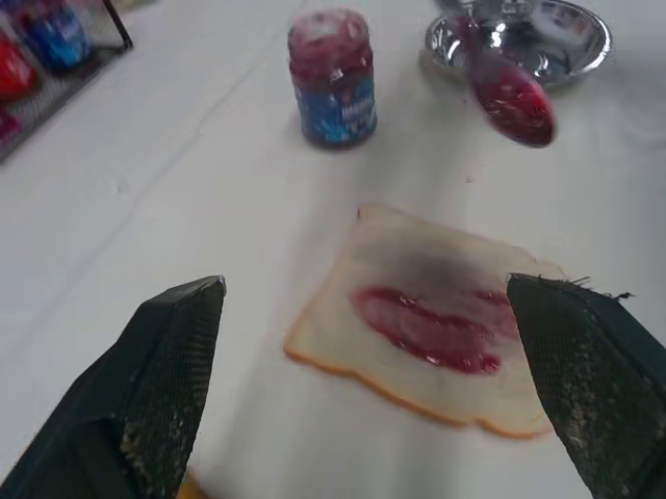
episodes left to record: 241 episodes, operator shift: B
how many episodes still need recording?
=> 241 episodes
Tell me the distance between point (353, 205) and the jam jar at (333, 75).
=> 3.3 inches
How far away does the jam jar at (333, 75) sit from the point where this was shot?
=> 10.2 inches
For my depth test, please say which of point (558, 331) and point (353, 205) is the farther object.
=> point (353, 205)
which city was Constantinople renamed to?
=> Constantinople is now called Istanbul.
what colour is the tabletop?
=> The tabletop is white.
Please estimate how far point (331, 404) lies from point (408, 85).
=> 10.5 inches
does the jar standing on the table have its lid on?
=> No, the jar is open with no lid on it.
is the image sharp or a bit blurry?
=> It's a bit blurry, with the objects at the top looking soft.
